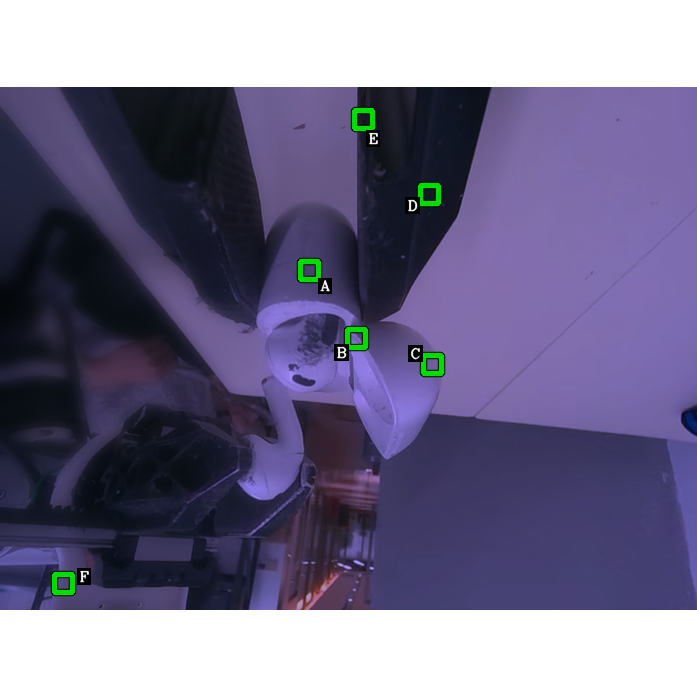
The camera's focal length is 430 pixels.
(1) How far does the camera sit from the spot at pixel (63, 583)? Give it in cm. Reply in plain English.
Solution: 15.2 cm from the camera.
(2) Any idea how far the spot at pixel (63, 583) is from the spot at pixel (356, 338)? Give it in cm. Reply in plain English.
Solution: Roughly 15.1 cm.
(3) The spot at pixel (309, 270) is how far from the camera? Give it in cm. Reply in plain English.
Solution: Approximately 7.9 cm.
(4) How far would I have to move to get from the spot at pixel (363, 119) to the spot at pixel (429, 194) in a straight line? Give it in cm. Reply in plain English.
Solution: The distance is about 1.6 cm.
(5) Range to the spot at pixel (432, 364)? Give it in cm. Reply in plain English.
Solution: 8.4 cm.
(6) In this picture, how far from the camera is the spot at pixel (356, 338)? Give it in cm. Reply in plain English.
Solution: Depth: 8.1 cm.
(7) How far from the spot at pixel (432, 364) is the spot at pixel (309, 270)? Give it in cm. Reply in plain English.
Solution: About 3.0 cm, straight-line.
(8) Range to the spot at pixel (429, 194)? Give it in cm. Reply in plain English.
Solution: 6.1 cm, roughly.
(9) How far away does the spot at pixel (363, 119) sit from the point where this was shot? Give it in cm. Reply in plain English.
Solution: Its depth is about 6.4 cm.
